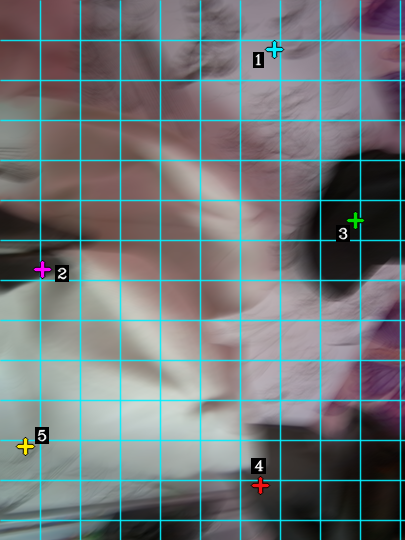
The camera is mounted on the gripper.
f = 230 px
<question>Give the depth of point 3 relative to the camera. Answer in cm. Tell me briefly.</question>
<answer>Roughly 29.6 centimeters.</answer>
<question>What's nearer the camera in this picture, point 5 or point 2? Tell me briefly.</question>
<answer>The nearer one is point 2.</answer>
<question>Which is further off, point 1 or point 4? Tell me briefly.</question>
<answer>It's point 1.</answer>
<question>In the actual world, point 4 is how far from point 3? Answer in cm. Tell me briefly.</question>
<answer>approx 29.4 centimeters</answer>
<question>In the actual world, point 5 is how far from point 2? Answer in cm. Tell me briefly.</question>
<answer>Looks like 31.5 centimeters.</answer>
